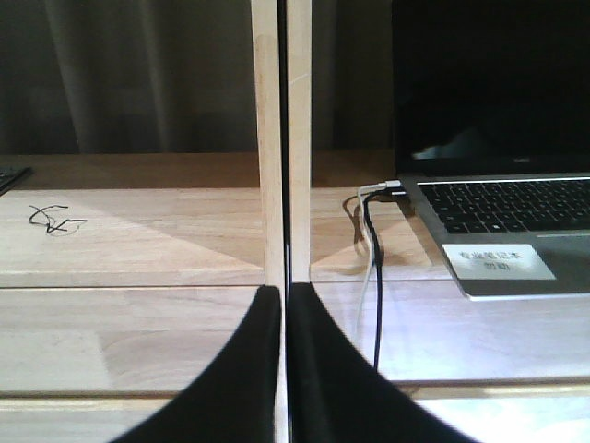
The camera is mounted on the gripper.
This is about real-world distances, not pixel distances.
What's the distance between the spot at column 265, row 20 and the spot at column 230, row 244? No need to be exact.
About 0.22 metres.
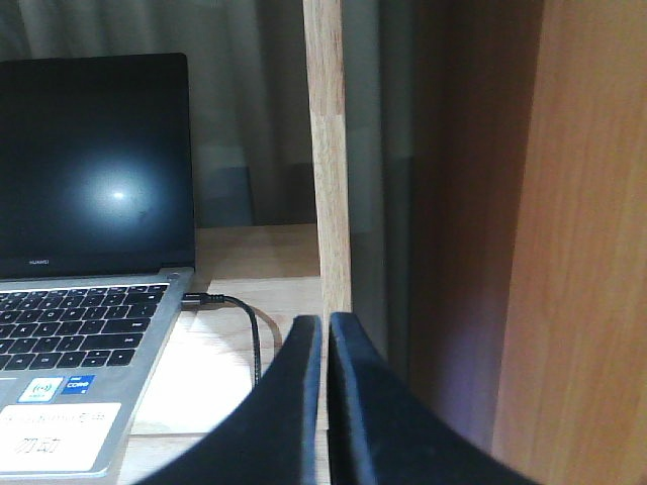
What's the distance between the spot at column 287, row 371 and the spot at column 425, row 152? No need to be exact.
About 0.65 metres.
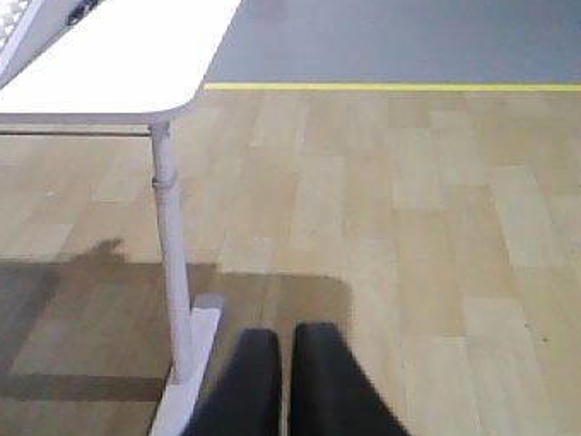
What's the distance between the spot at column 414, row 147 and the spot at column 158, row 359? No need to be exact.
About 1.07 metres.
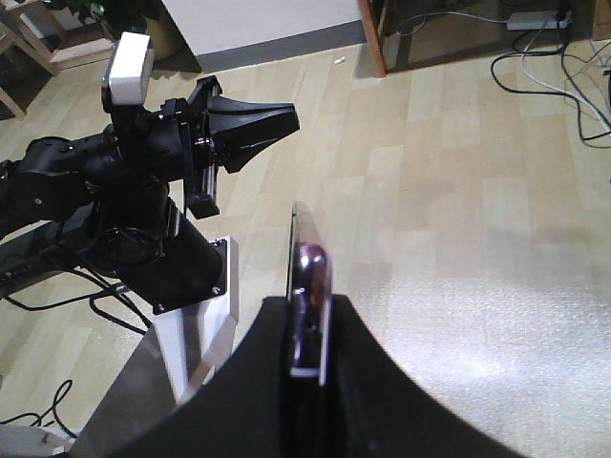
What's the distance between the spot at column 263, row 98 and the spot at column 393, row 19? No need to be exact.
About 0.71 metres.
